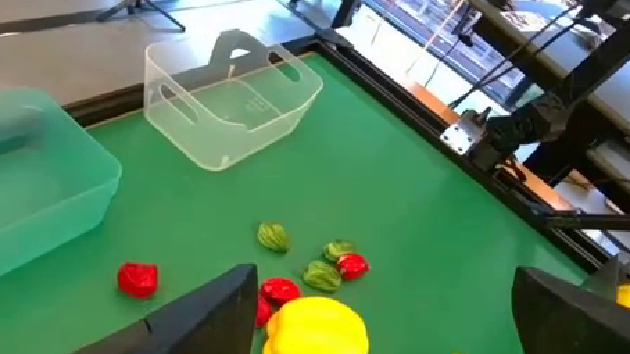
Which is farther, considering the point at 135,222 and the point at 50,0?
the point at 50,0

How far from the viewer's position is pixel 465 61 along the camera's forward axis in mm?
3193

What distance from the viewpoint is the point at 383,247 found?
1.804 feet

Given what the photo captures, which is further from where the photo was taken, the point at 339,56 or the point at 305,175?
the point at 339,56

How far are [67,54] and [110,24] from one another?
1.103ft

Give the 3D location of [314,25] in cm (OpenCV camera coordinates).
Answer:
(-0.1, -97.4, 298.4)

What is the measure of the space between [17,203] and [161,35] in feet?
6.707

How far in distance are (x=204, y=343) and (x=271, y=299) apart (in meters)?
0.353

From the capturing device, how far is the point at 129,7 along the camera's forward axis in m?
2.288

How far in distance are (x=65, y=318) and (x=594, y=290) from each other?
658 mm

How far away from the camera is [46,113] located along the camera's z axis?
41.5 centimetres

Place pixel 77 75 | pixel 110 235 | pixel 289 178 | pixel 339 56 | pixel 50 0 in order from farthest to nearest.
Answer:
1. pixel 50 0
2. pixel 77 75
3. pixel 339 56
4. pixel 289 178
5. pixel 110 235

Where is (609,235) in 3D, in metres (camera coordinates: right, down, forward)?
(0.550, 0.108, 0.806)

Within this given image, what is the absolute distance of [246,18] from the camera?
2687 millimetres

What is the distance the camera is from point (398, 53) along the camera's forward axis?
3.137m

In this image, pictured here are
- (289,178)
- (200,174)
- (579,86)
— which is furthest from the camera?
(579,86)

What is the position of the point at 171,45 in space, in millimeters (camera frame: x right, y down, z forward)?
(-167, -153, 541)

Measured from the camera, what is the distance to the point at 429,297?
0.523m

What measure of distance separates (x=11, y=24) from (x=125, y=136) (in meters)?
1.770

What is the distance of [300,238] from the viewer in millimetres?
504

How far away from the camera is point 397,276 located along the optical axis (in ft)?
1.721

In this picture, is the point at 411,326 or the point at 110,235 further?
the point at 411,326

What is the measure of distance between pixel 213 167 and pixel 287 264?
0.465 feet
